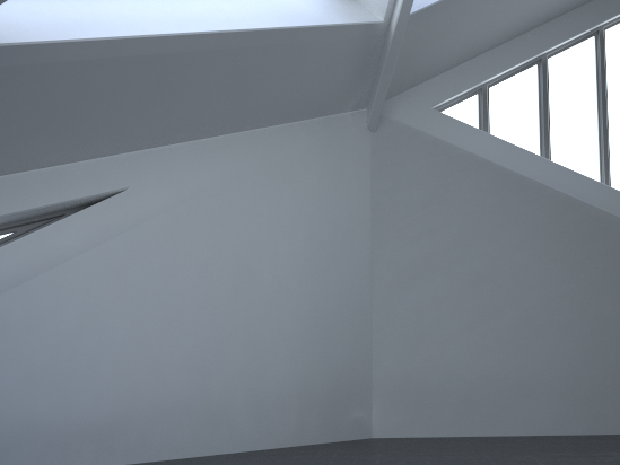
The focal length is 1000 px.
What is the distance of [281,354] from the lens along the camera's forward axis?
52.1ft

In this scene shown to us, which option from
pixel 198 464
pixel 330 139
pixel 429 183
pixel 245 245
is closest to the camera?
pixel 198 464

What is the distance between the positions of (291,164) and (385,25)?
2.86 m

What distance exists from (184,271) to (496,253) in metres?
6.93

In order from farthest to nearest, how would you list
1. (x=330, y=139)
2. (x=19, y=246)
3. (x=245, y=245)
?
(x=330, y=139) → (x=245, y=245) → (x=19, y=246)

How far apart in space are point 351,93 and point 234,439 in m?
6.44

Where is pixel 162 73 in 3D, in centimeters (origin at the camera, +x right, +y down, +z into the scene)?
(-194, -208, 1317)

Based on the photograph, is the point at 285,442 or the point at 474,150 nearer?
the point at 285,442

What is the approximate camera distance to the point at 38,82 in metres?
11.6

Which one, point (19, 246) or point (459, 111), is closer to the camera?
point (19, 246)

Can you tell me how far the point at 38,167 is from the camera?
12621 mm

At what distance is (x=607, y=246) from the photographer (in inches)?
756

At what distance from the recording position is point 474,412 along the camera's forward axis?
18.2 m

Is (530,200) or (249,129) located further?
(530,200)

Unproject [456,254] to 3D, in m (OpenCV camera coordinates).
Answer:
(2.73, 0.41, 18.56)

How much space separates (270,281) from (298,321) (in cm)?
95

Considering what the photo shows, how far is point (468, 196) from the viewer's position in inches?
738

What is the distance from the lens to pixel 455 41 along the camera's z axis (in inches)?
723

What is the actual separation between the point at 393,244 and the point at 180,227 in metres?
5.33

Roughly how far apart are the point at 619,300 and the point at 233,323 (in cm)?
818

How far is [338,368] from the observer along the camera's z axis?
56.2ft

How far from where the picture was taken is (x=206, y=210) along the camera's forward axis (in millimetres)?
14684

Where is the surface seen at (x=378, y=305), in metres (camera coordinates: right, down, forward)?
(1.25, 1.32, 18.13)
